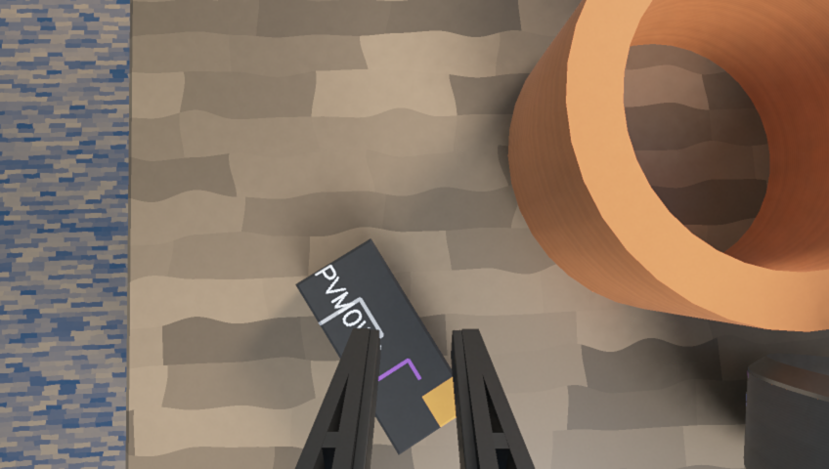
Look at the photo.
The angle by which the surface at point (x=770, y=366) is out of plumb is 15 degrees.
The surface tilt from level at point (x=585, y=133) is 0 degrees.
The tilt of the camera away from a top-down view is 5 degrees.
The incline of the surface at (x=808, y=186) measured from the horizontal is 90 degrees.
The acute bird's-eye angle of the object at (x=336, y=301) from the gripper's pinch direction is 58 degrees.
